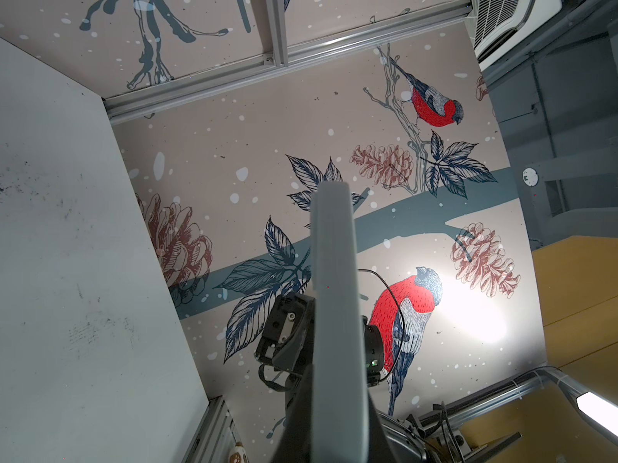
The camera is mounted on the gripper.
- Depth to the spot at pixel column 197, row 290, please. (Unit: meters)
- About 0.70 meters from the camera.
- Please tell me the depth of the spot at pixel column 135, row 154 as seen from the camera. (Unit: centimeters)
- It's roughly 69 centimeters from the lens.
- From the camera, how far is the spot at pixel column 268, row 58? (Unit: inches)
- Somewhere near 26 inches.
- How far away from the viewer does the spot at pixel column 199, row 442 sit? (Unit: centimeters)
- 58 centimeters from the camera.
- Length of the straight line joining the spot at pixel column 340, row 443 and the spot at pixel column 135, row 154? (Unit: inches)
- My estimate is 31 inches.
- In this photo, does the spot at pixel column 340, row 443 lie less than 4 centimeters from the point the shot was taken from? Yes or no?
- no
